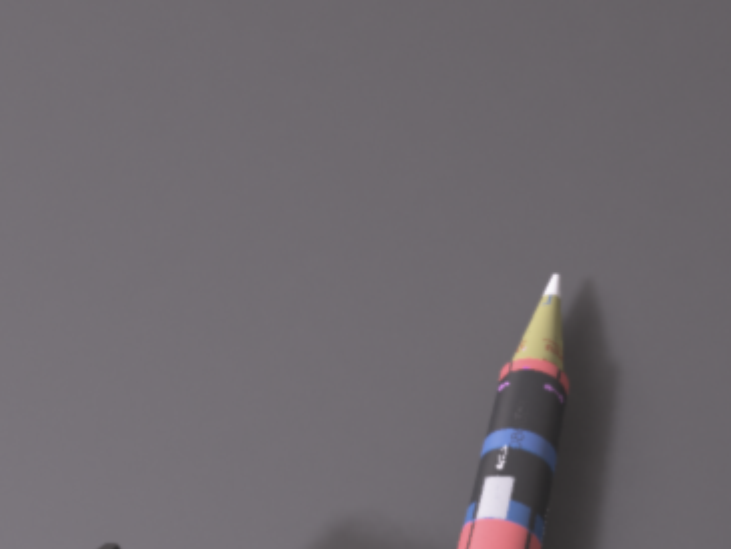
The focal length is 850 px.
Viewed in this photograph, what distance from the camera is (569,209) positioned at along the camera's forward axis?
0.891ft

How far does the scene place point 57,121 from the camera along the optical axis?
13.32 inches

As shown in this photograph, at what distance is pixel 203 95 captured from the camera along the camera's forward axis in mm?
344

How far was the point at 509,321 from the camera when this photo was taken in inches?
9.34

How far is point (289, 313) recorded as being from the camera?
0.814ft

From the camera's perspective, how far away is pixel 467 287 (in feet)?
0.817

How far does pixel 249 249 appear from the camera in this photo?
0.889 feet

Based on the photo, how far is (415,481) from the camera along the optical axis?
201mm

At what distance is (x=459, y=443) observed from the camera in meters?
0.208
